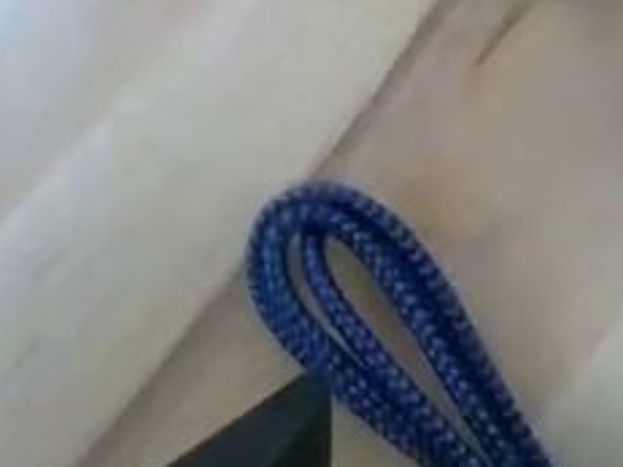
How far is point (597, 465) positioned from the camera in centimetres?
12.3

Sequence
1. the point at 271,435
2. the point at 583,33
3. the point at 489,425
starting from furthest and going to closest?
the point at 583,33
the point at 489,425
the point at 271,435

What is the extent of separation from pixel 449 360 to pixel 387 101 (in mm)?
45

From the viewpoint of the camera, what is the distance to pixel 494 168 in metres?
0.14

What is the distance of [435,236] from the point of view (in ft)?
0.45

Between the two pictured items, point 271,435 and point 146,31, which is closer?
point 271,435

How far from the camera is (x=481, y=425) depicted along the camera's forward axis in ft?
0.40

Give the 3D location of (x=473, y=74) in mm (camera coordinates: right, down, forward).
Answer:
(27, -26, 143)

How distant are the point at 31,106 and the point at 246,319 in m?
0.05

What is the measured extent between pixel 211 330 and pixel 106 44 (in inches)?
2.12

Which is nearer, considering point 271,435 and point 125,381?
point 271,435

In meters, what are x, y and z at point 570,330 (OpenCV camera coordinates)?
(0.040, 0.015, 0.129)

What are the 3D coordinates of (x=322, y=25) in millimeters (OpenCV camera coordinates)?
(2, -35, 150)

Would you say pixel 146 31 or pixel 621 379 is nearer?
pixel 621 379

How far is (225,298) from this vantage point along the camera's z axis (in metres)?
0.14

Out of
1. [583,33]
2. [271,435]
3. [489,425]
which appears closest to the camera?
[271,435]

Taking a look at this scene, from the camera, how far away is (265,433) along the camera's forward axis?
0.09m

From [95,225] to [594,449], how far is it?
86 millimetres

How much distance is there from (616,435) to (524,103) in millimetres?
54

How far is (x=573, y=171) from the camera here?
0.14m

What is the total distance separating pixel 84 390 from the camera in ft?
0.46

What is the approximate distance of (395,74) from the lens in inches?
5.71
